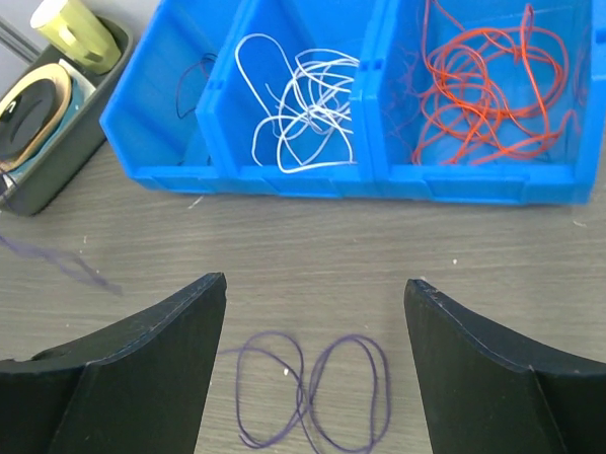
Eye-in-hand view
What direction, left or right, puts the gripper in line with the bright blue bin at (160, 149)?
Left, judging by the image.
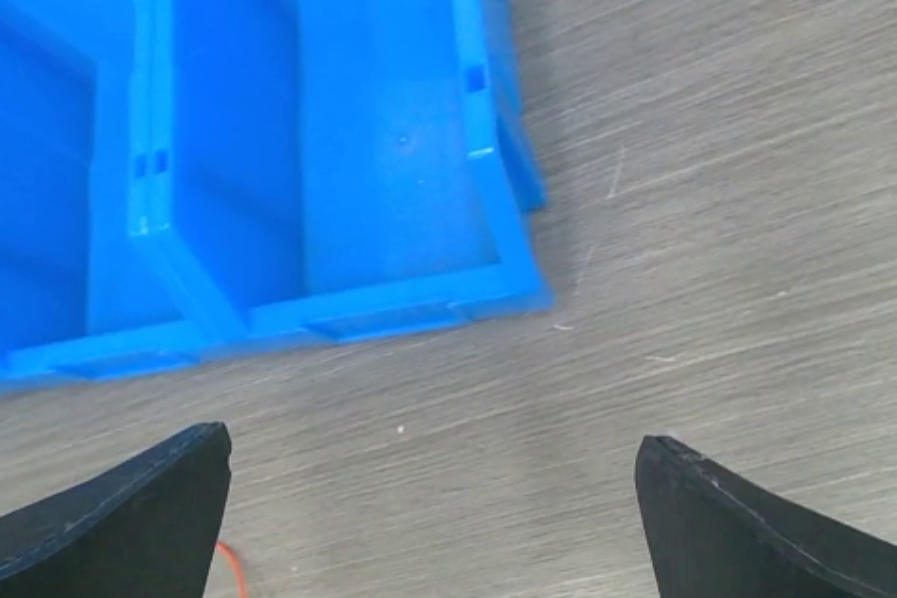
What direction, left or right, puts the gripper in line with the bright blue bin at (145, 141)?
Left, judging by the image.
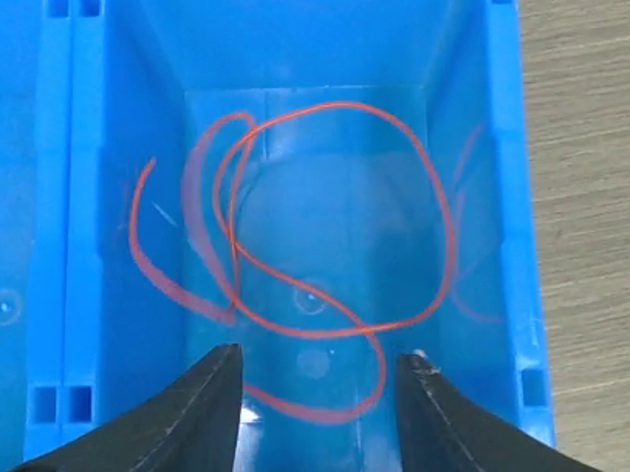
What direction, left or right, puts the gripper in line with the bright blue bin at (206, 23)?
Left, judging by the image.
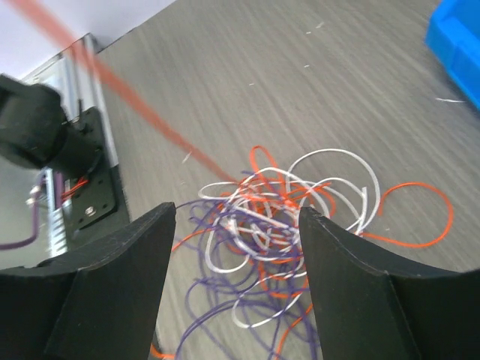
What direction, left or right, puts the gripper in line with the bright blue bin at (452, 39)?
Right, judging by the image.
